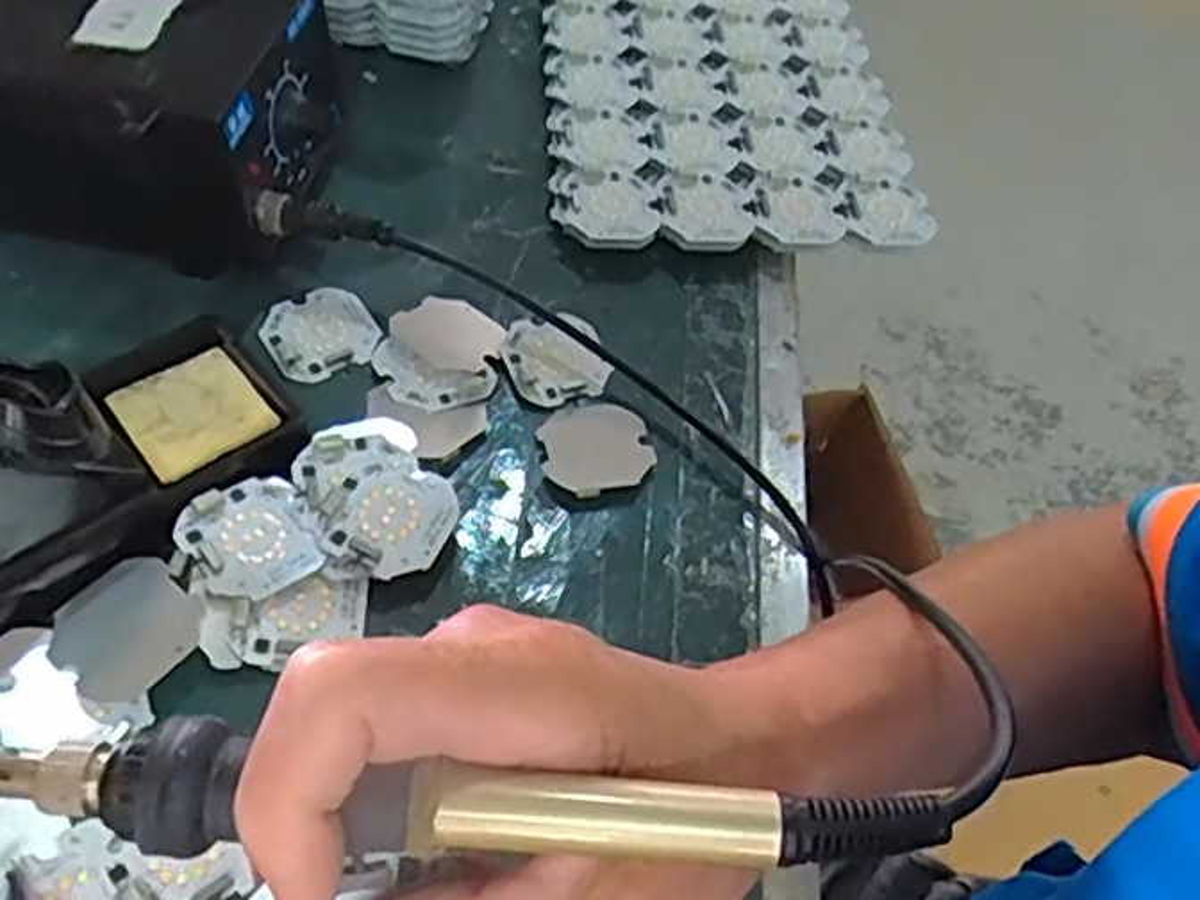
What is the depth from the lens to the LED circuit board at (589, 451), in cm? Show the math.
Edges: (543, 450), (655, 450)
Physical size across the view: about 4.8 cm
Size in pixels = 655 - 543 = 112 px
Focal length: about 990 px
Distance from the camera = focal length * physical size / size in pixels = 990 * 4.8 / 112 = 42.4 cm
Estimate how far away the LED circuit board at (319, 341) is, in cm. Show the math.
Edges: (268, 354), (370, 313)
Physical size across the view: about 4.9 cm
Size in pixels = sqrt((370 - 268)^2 + (354 - 313)^2) = 110 px
Distance from the camera = focal length * physical size / size in pixels = 990 * 4.9 / 110 = 44.1 cm
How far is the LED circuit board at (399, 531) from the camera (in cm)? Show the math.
Edges: (327, 524), (456, 524)
Physical size across the view: about 4.9 cm
Size in pixels = 456 - 327 = 129 px
Distance from the camera = focal length * physical size / size in pixels = 990 * 4.9 / 129 = 37.6 cm
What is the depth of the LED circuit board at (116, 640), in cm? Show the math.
Edges: (82, 698), (198, 597)
Physical size across the view: about 5.3 cm
Size in pixels = sqrt((198 - 82)^2 + (698 - 597)^2) = 154 px
Distance from the camera = focal length * physical size / size in pixels = 990 * 5.3 / 154 = 34.1 cm
